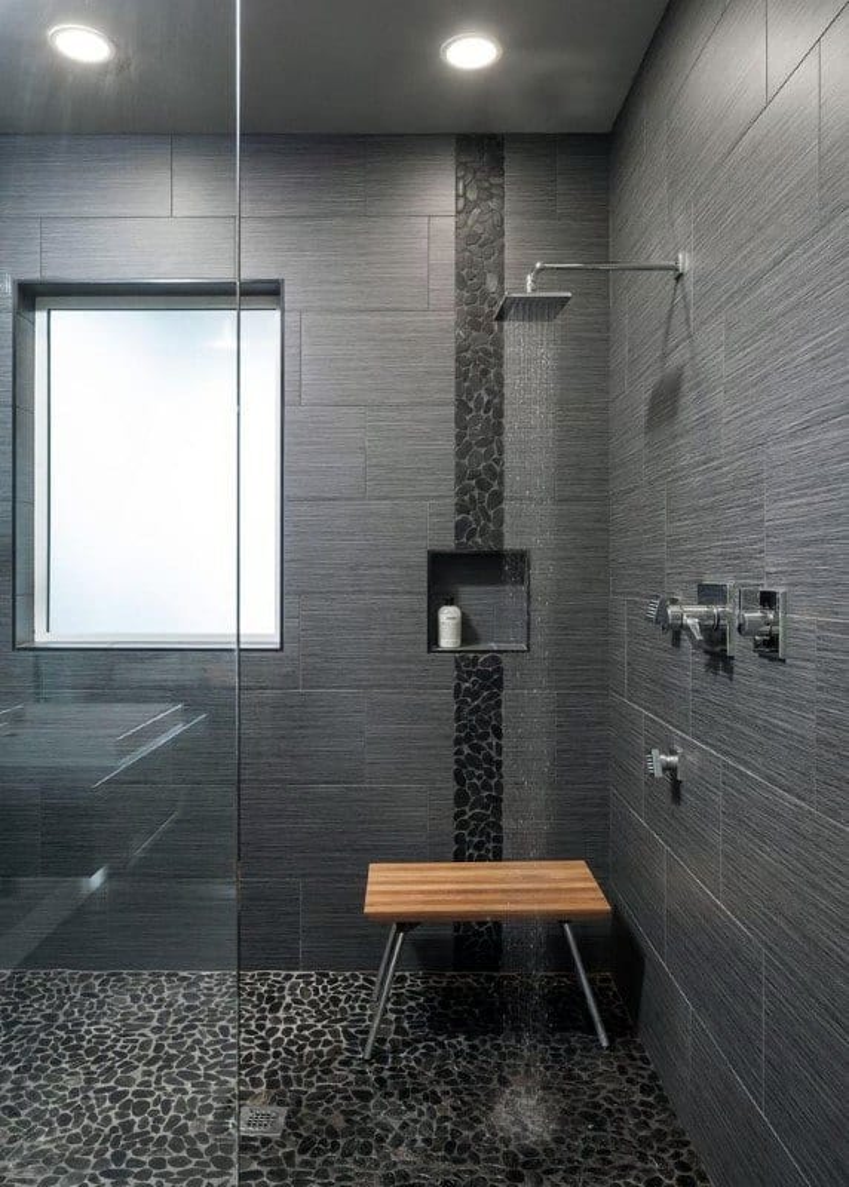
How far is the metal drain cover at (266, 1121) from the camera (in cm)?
198.5
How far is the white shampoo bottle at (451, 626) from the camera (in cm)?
271.7
